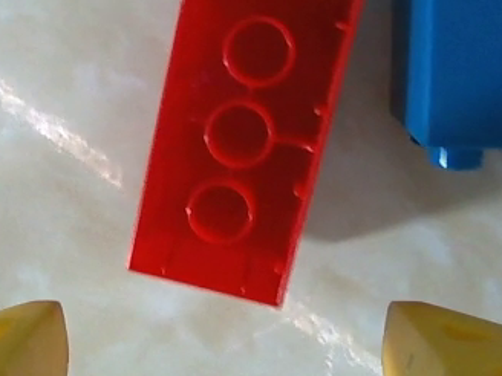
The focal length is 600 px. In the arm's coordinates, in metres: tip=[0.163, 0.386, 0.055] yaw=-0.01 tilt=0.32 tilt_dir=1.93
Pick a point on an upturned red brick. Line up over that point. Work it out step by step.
Upturned red brick: pixel (245, 127)
Where the gripper would land: (239, 267)
Offset right in the image ≈ 0.001 m
Offset up in the image ≈ 0.028 m
Image right, in the arm's axes = (cos(yaw), sin(yaw)) = (cos(-0.01), sin(-0.01)) = (1.000, -0.010)
Image up, in the arm's axes = (-sin(yaw), cos(yaw)) = (0.010, 1.000)
Move = offset right × image right + offset up × image up = 0.001 × (1.000, -0.010) + 0.028 × (0.010, 1.000) = (0.001, 0.028) m
Goal = tip + move = (0.163, 0.386) + (0.001, 0.028) = (0.164, 0.414) m
Distance to move = √(0.001² + 0.028²) = 0.028 m
Lined up before the move (within 0.02 m)? 0.028 ≥ 0.02, so no
